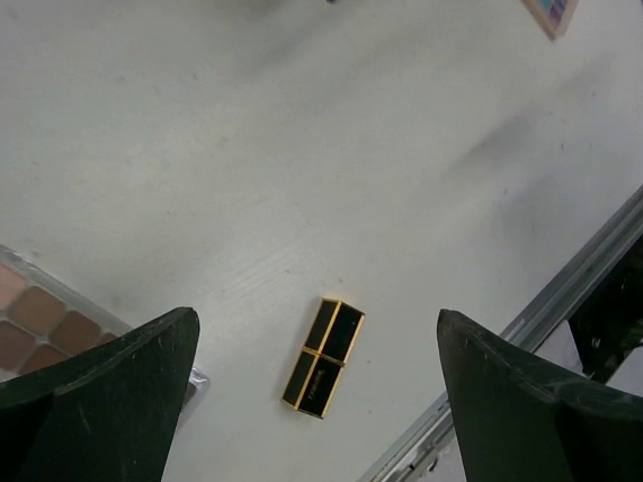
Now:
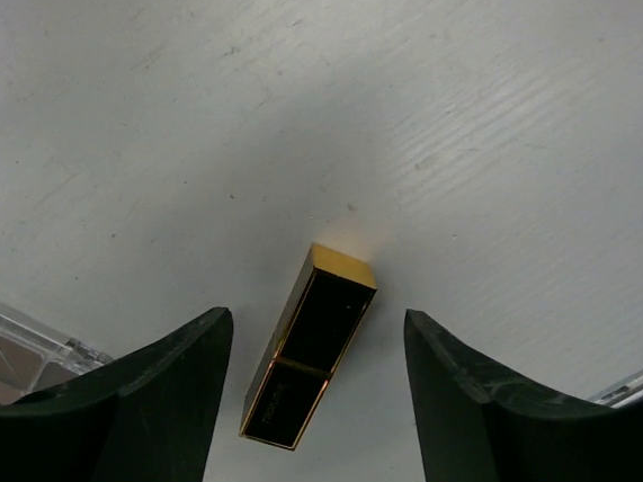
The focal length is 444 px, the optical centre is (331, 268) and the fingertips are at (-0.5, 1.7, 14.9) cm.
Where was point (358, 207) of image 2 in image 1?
[344, 280]
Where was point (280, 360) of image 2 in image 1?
[321, 355]
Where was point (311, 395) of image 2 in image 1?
[333, 378]
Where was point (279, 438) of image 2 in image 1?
[316, 410]
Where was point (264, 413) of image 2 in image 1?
[309, 392]
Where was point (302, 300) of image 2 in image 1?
[333, 319]
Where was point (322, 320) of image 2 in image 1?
[341, 330]
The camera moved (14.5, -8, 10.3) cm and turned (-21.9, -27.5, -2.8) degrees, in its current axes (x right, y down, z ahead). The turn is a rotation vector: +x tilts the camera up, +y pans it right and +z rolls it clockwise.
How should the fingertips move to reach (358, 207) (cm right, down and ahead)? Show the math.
Same point in image 1: (344, 280)
Lens distortion: small
Corrected for the turn = (344, 280) rotated by (21.9, 27.5, 2.8) degrees = (596, 95)
Parallax in x = 596 - 358 = 238 px
Pixels from centre = 596 - 331 = 265 px
Depth = (focal length · move right - pixels from centre · move ahead) / parallax = (444 · 14.5 - 265 · 10.3) / 238 = (6438 - 2729.5) / 238 = 3708.5 / 238 = 15.6 cm
Right of the camera = (x - centre x) · depth / focal length = (358 - 331) · 15.6 / 444 = 0.9 cm
Down from the camera = (y - centre y) · depth / focal length = (207 - 268) · 15.6 / 444 = -2.1 cm
From the fingertips = (right, down, depth) - fingertips = (0.9, -2.1, 15.6) - (-0.5, 1.7, 14.9) = (1.4, -3.8, 0.7) cm
Would closing now pinch that exact spot? no
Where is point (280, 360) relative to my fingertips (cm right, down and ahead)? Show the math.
Same point in image 1: (321, 355)
Lens distortion: small
Corrected for the turn = (321, 355) rotated by (21.9, 27.5, 2.8) degrees = (552, 185)
Parallax in x = 552 - 280 = 272 px
Pixels from centre = 552 - 331 = 221 px
Depth = (focal length · move right - pixels from centre · move ahead) / parallax = (444 · 14.5 - 221 · 10.3) / 272 = (6438 - 2276.3) / 272 = 4161.7 / 272 = 15.3 cm
Right of the camera = (x - centre x) · depth / focal length = (280 - 331) · 15.3 / 444 = -1.8 cm
Down from the camera = (y - centre y) · depth / focal length = (360 - 268) · 15.3 / 444 = 3.2 cm
From the fingertips = (right, down, depth) - fingertips = (-1.8, 3.2, 15.3) - (-0.5, 1.7, 14.9) = (-1.3, 1.5, 0.4) cm
Would closing now pinch that exact spot? maybe
